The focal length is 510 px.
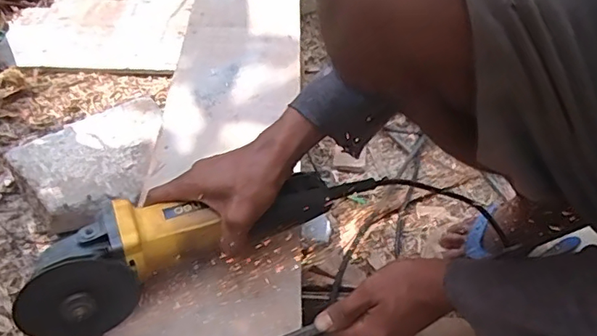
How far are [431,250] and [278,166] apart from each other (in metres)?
0.319

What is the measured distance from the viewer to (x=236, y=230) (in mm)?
444

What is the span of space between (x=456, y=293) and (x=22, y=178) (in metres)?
0.579

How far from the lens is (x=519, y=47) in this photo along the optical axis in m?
0.260

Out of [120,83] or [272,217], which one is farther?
[120,83]

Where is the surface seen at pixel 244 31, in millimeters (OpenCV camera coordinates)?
(-86, -214, 794)

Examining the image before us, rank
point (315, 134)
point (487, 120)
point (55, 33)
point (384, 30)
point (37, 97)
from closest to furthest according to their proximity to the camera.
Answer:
point (384, 30)
point (487, 120)
point (315, 134)
point (37, 97)
point (55, 33)

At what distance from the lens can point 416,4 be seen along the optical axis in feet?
0.783

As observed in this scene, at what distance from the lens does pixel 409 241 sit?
710mm

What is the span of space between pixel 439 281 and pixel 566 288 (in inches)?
4.17

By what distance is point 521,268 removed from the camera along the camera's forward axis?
1.319ft

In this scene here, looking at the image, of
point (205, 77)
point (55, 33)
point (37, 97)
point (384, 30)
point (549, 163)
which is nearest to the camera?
point (384, 30)

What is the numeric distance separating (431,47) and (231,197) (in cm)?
25.4

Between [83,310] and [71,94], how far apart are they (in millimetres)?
601

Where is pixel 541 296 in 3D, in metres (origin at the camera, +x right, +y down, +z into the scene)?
(0.176, 0.093, 0.374)

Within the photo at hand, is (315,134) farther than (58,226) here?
No

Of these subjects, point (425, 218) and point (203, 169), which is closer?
point (203, 169)

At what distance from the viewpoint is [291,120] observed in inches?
18.14

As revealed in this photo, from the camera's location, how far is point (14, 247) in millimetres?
679

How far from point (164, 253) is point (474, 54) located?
0.312m

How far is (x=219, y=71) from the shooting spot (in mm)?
722

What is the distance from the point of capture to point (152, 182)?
22.73 inches

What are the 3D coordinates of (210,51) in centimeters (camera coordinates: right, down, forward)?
(-13.1, -17.5, 75.5)
